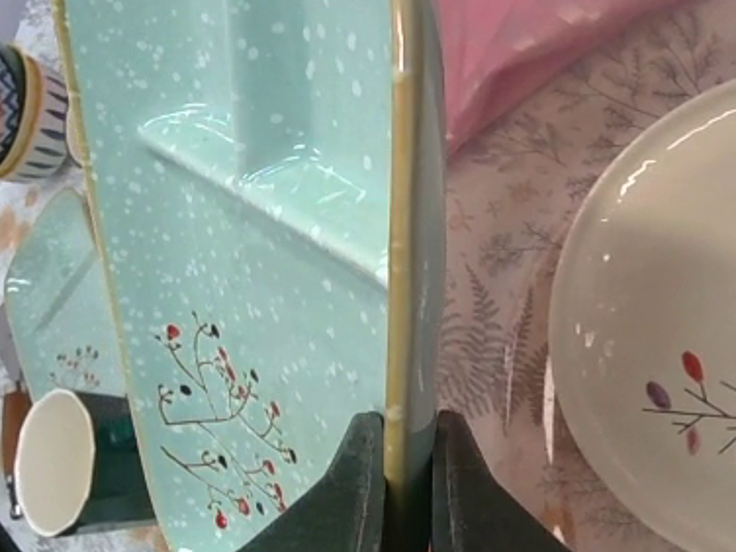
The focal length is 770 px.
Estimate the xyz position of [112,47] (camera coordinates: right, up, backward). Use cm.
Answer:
(-6.0, 5.3, -18.9)

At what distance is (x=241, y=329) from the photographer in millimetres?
197

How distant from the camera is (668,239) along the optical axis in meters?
0.348

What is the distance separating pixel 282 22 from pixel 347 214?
0.134 ft

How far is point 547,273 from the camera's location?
389 millimetres

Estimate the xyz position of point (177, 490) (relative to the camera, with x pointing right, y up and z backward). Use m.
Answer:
(-0.058, -0.065, -0.234)

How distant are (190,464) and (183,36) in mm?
120

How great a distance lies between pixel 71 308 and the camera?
65.3 cm

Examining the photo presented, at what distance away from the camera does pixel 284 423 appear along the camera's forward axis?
19.4 cm

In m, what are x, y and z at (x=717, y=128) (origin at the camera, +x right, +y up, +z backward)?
(0.160, 0.068, -0.346)

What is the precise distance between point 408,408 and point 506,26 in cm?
32.3

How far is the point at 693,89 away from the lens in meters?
0.360

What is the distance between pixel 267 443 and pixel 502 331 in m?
0.220

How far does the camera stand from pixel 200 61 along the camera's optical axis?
0.600 ft

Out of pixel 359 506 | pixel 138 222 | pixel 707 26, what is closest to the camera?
pixel 359 506

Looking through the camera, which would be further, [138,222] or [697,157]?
[697,157]

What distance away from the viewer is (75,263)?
666 mm

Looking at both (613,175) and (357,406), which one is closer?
(357,406)

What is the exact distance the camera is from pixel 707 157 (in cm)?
34.6

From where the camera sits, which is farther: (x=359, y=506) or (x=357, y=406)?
(x=357, y=406)

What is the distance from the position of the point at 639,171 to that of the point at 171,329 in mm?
244

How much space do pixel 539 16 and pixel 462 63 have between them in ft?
0.222

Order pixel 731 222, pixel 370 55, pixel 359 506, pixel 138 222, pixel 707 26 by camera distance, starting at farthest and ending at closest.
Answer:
pixel 707 26 > pixel 731 222 > pixel 138 222 > pixel 370 55 > pixel 359 506
